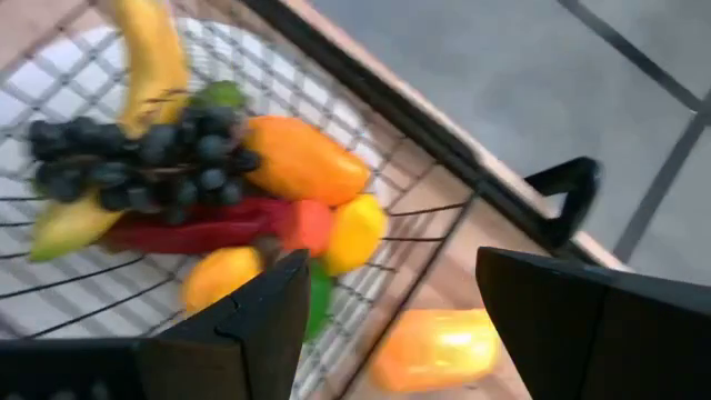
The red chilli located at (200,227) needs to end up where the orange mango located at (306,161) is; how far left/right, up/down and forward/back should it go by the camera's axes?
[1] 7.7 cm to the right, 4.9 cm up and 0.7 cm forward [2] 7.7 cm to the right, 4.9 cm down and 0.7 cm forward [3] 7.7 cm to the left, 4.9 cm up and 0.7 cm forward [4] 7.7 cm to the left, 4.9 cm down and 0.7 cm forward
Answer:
[1]
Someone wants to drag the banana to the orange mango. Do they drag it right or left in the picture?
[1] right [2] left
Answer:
[1]
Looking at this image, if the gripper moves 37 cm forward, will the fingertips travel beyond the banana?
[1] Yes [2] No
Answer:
[1]
